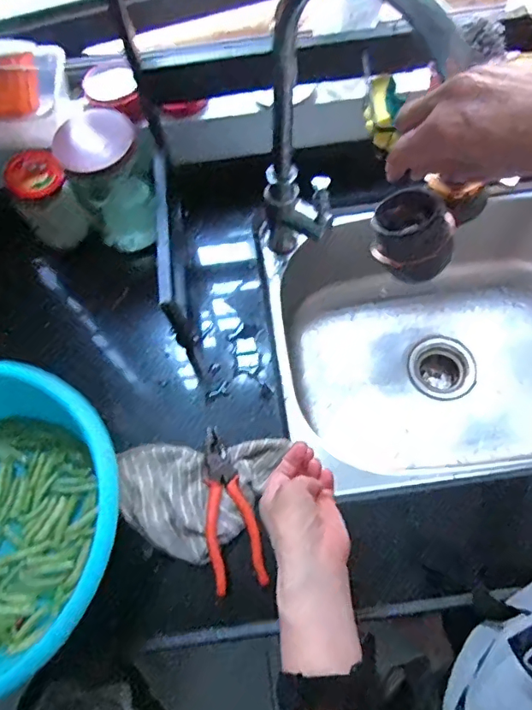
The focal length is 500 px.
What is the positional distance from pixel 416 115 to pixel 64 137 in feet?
1.424

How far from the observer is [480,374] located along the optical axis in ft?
2.757

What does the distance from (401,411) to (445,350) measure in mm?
136

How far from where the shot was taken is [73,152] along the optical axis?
0.583 metres

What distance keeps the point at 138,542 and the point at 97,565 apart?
0.345ft

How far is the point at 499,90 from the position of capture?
29.2cm

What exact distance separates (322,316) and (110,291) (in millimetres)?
364

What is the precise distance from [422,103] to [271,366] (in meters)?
0.384

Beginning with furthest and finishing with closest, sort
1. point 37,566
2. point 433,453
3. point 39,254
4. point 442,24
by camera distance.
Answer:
point 433,453 > point 39,254 > point 37,566 > point 442,24

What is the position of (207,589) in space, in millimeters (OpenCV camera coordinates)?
(-66, 265, 568)

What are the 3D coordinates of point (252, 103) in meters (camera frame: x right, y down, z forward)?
(-0.017, -0.322, 0.647)

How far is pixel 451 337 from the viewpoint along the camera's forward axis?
0.864m

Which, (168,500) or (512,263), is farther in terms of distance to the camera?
(512,263)

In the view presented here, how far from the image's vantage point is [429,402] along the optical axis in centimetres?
83.2

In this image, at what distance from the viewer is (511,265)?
86.4 centimetres

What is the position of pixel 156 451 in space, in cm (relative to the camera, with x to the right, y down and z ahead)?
(-12.8, 11.2, 58.9)

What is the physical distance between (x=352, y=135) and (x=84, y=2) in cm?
37.7

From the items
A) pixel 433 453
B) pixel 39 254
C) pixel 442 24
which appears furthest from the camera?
pixel 433 453

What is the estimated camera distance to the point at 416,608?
0.523 meters

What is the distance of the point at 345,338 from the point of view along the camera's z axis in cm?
86.9

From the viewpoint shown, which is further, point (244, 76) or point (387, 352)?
point (387, 352)

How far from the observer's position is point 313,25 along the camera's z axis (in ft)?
2.129

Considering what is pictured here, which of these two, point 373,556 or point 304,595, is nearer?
point 304,595
